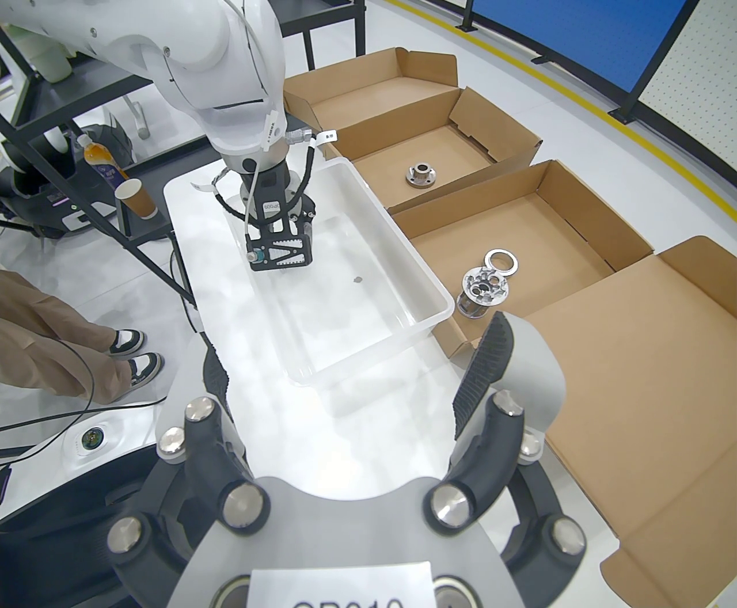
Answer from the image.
- Which has more distance from the camera: the white worktop at (403, 392) or the spot at (307, 136)?
- The white worktop at (403, 392)
- What's nearer the camera in this picture, the spot at (637, 426) or the spot at (176, 431)?
- The spot at (176, 431)
- Give an estimate of the distance between the spot at (279, 150) and the white worktop at (403, 392). (Unit: inches)
- 12 inches
- depth from camera for the spot at (279, 150)
(Unit: inches)
- 11 inches
- Are the camera and the spot at (515, 604) separated by more than 3.9 inches? Return a boolean.
- False
- Can you tell how far the spot at (548, 40) is from the camera? (Unit: inches)
- 68 inches
